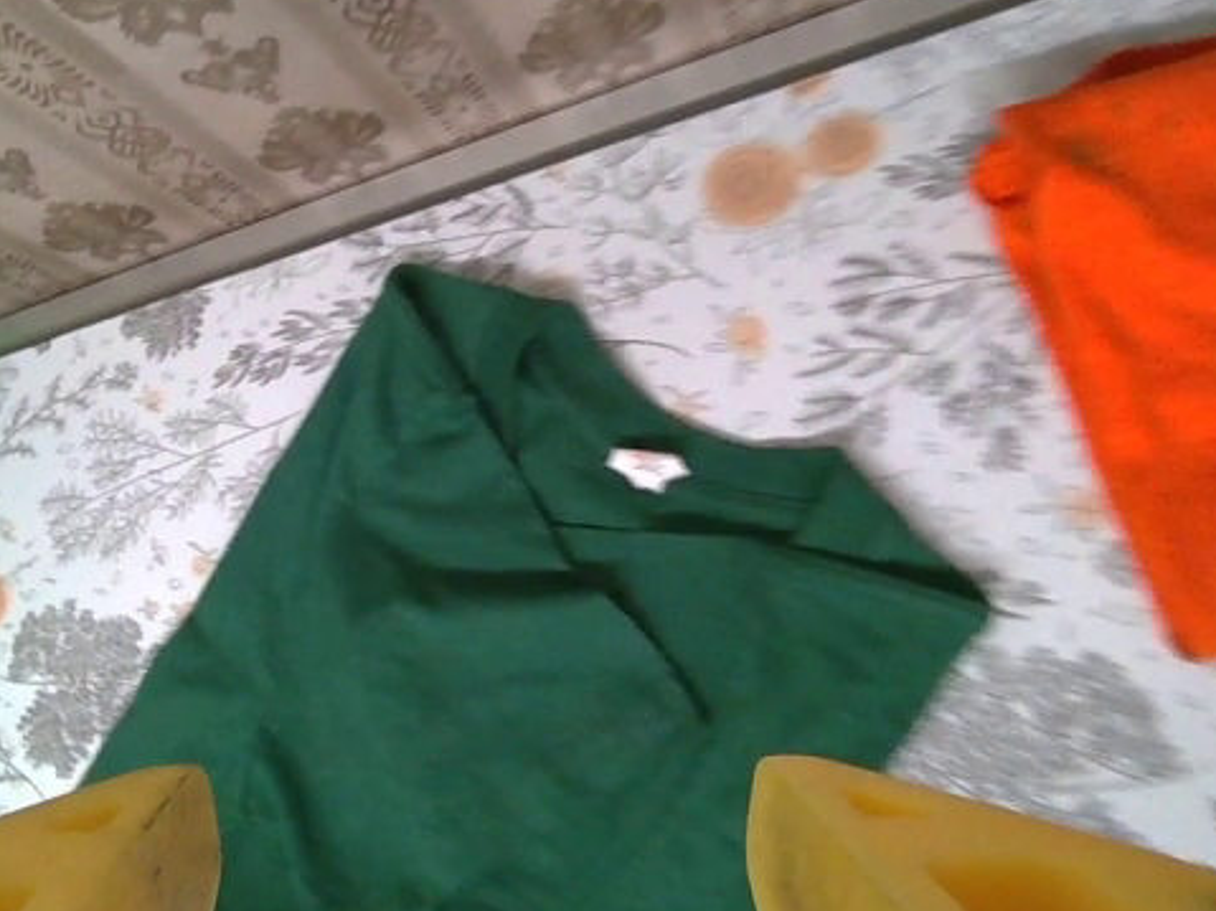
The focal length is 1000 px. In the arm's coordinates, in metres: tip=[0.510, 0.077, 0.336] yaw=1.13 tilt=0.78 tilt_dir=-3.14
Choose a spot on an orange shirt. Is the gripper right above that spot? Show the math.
Orange shirt: pixel (1161, 328)
Where the gripper would land: (800, 703)
Error right in the image ≈ 0.135 m
Error up in the image ≈ 0.126 m
Image right, in the arm's axes = (cos(yaw), sin(yaw)) = (cos(1.13), sin(1.13)) = (0.427, 0.904)
Image up, in the arm's axes = (-sin(yaw), cos(yaw)) = (-0.904, 0.427)
Move = error right × image right + error up × image up = 0.135 × (0.427, 0.904) + 0.126 × (-0.904, 0.427) = (-0.056, 0.176) m
New position = tip + move = (0.510, 0.077) + (-0.056, 0.176) = (0.454, 0.253) m
Distance to move = √((-0.056)² + 0.176²) = 0.185 m
Lined up (within 0.02 m)? 0.185 ≥ 0.02, so no
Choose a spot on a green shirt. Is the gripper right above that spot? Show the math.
Green shirt: pixel (514, 658)
Where the gripper would land: (800, 703)
Error right in the image ≈ -0.115 m
Error up in the image ≈ 0.020 m
Image right, in the arm's axes = (cos(yaw), sin(yaw)) = (cos(1.13), sin(1.13)) = (0.427, 0.904)
Image up, in the arm's axes = (-sin(yaw), cos(yaw)) = (-0.904, 0.427)
Move = error right × image right + error up × image up = -0.115 × (0.427, 0.904) + 0.020 × (-0.904, 0.427) = (-0.067, -0.095) m
New position = tip + move = (0.510, 0.077) + (-0.067, -0.095) = (0.443, -0.018) m
Distance to move = √((-0.067)² + (-0.095)²) = 0.116 m
Lined up (within 0.02 m)? 0.116 ≥ 0.02, so no
